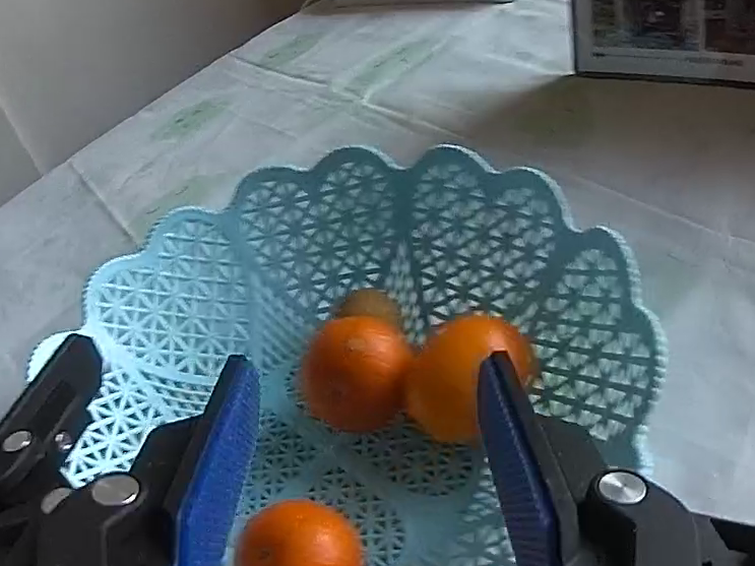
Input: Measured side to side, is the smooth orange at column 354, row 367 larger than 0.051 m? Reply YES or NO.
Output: NO
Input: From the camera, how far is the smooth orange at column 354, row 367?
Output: ~0.199 m
